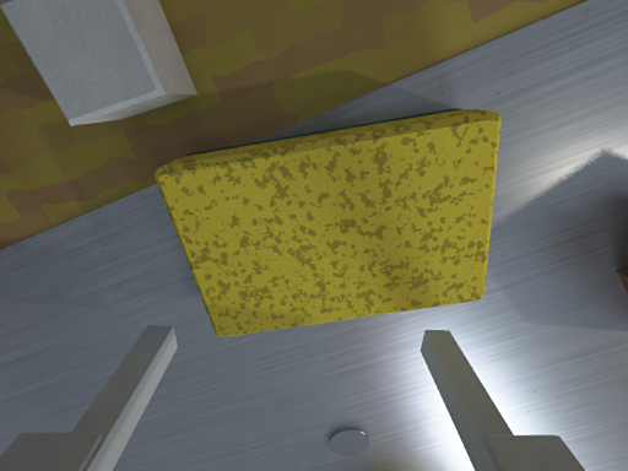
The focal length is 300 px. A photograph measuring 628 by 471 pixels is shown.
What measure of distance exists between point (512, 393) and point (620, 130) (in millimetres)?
139

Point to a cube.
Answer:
(102, 55)

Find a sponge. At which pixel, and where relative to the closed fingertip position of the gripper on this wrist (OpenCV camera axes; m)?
[337, 220], offset (0.013, -0.046, -0.026)

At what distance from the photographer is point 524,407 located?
174mm

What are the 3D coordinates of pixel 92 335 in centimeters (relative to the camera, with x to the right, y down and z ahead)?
(-10.5, 4.8, 14.4)

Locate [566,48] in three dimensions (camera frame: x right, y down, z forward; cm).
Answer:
(8.3, -6.1, 9.9)

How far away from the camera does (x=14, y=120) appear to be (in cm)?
10.4

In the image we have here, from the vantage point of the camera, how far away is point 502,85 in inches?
4.05

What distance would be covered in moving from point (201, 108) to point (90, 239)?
0.236 ft

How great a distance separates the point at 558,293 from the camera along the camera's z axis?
14.1 centimetres

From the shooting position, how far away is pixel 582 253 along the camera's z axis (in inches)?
5.19

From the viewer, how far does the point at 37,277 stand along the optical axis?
5.10 inches

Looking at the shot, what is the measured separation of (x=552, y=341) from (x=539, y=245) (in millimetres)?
60

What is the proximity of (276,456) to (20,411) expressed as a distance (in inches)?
5.70

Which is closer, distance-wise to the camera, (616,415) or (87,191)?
(87,191)

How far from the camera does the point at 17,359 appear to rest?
0.149m

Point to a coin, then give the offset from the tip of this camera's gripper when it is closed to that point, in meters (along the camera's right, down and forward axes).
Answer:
[348,440], offset (0.026, 0.081, 0.059)

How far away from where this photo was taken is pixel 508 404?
172 millimetres

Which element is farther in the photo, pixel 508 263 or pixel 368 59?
pixel 508 263

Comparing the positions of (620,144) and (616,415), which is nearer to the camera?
(620,144)
